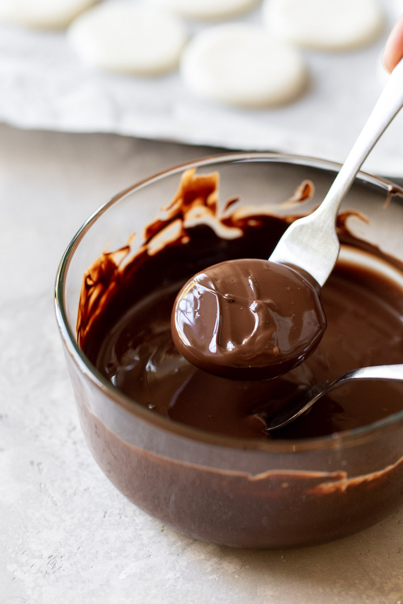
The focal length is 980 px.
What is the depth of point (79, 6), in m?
0.458
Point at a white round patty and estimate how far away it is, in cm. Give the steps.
Position in the image: (242, 66)
Endpoints: (183, 56), (306, 77)
Span in the image = sqrt((306 - 183)^2 + (77 - 56)^2) = 125 px
Actual span ≈ 5.4 cm
Distance = focal length * actual span / span in the image = 980 * 5.4 / 125 = 42.3 cm
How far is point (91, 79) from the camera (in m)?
0.429
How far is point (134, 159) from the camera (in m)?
0.415
